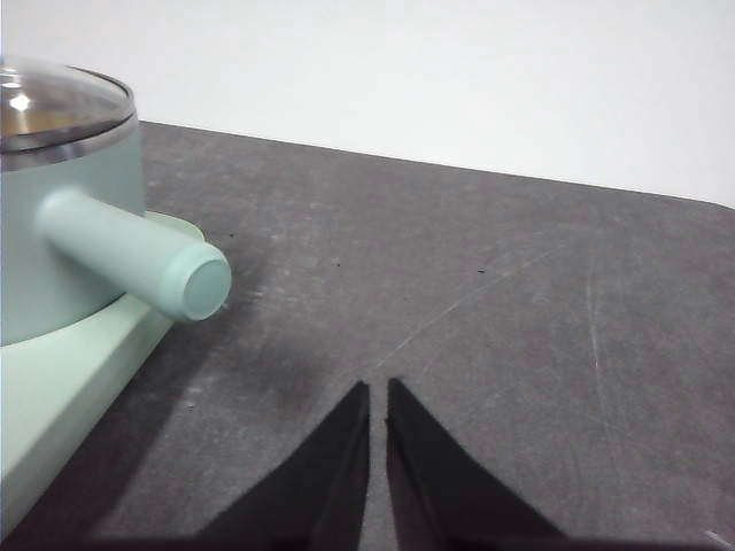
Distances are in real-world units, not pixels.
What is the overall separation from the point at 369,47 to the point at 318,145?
5.68 inches

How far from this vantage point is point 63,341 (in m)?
0.239

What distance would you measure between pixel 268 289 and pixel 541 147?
1.505 feet

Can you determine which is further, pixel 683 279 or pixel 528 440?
pixel 683 279

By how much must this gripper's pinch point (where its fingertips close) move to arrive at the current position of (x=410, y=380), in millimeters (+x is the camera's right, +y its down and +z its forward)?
(21, 38, 205)

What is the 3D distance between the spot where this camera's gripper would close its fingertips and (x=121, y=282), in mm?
130

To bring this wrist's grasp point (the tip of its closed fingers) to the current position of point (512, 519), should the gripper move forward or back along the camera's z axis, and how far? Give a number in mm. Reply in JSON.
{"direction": "back", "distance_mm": 54}

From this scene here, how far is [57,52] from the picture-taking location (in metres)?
0.684

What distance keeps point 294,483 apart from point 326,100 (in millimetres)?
664

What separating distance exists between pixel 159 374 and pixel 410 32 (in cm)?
51.2

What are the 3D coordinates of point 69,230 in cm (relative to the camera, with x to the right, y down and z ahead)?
(-12.6, -1.8, 21.4)

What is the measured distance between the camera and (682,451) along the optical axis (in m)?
0.302

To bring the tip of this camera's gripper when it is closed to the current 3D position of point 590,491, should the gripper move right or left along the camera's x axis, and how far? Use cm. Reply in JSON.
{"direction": "right", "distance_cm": 11.0}

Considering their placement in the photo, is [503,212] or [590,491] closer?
[590,491]

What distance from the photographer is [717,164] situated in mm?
679

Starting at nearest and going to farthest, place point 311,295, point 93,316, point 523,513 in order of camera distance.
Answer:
point 523,513
point 93,316
point 311,295

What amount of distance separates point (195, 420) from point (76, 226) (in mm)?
122

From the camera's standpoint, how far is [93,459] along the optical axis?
25.1 cm

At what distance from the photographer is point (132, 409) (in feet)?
0.923

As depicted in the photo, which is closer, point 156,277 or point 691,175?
point 156,277

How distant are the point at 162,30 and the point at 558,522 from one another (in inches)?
27.21

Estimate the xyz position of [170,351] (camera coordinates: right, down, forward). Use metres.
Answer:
(-0.128, 0.049, 0.324)

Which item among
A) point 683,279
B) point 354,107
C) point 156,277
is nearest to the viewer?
point 156,277

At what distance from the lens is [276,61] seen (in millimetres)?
666

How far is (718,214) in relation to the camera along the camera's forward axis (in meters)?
0.674

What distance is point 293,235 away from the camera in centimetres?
48.0

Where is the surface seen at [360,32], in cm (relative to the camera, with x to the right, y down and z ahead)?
(-2.0, -29.7, 64.0)
